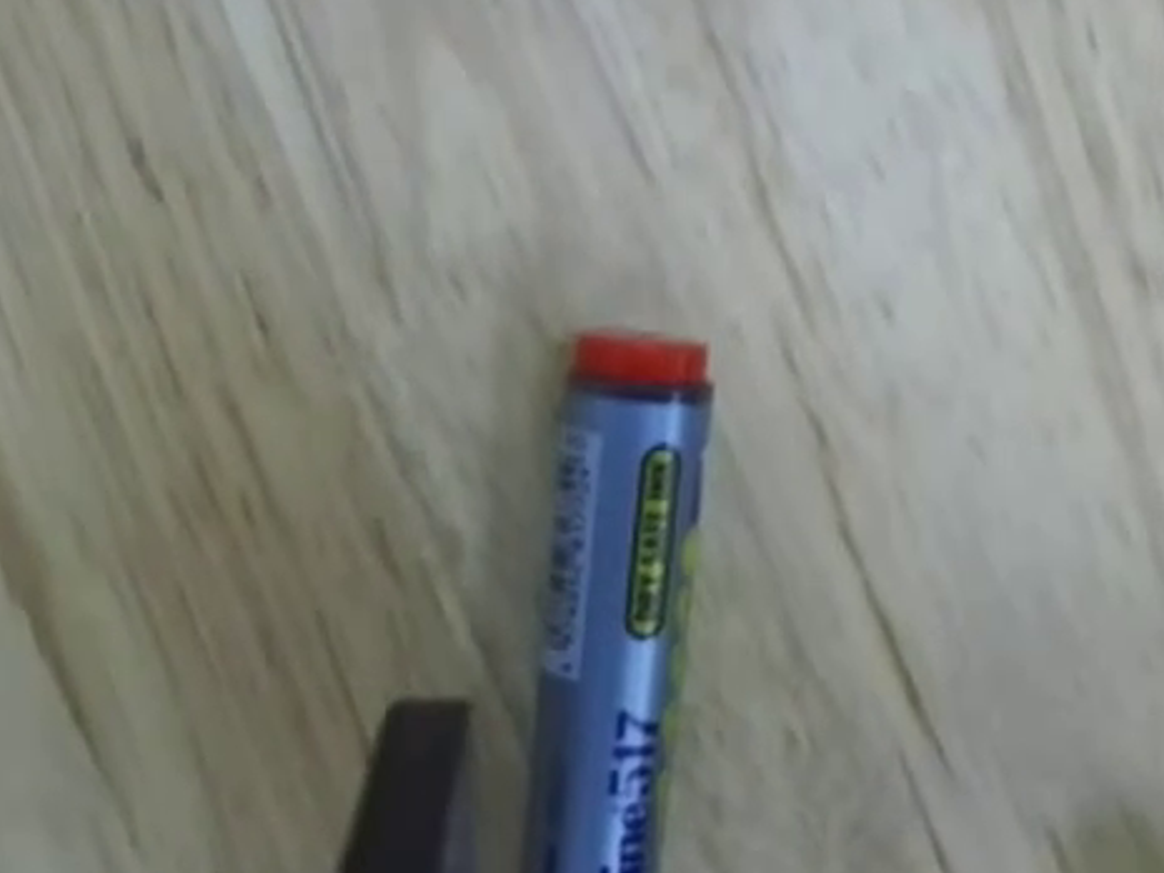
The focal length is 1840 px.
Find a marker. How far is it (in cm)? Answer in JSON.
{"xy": [612, 704], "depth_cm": 23.2}
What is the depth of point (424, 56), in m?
0.233
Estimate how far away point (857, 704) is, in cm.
25.3
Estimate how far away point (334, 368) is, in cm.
23.9
